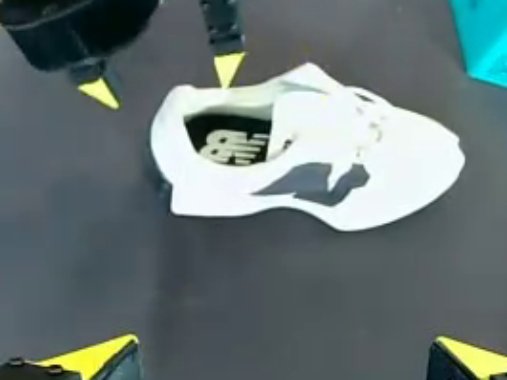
1. the shoe at (295,140) broader than 78 millimeters
yes
2. Find which of the insole at (224,138) and the shoe at (295,140) lies farther from the camera.
the insole
3. In the actual world, the insole at (224,138) is how far from the shoe at (295,140) in millimetres?
84 millimeters
